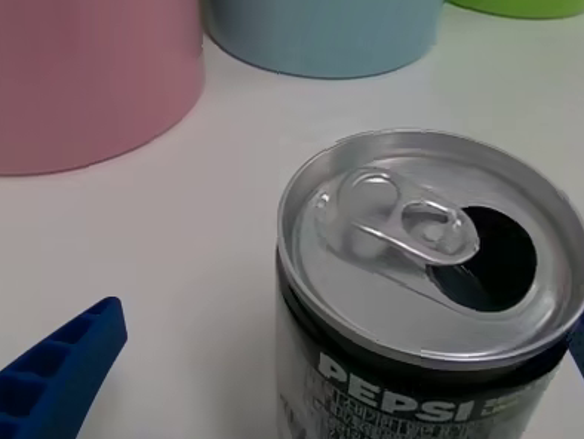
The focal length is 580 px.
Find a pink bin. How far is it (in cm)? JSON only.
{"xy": [97, 18], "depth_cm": 22.6}
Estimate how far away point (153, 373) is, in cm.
18.4
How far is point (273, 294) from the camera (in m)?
0.211
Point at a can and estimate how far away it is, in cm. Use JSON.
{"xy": [417, 318], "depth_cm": 8.6}
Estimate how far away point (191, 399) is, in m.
0.177
